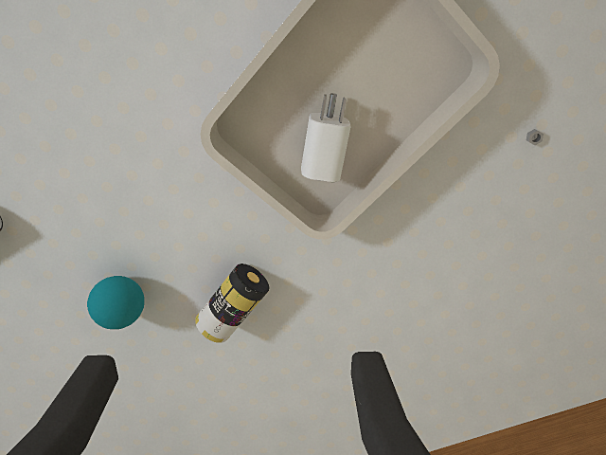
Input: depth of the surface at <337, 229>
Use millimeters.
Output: 328 mm.
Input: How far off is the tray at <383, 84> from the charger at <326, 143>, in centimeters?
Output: 6.1 cm.
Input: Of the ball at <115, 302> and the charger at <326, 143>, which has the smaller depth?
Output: The charger.
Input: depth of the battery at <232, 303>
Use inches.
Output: 14.0 in.
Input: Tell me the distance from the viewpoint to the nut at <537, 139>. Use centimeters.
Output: 33.2 cm.
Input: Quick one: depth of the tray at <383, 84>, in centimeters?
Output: 31.2 cm.
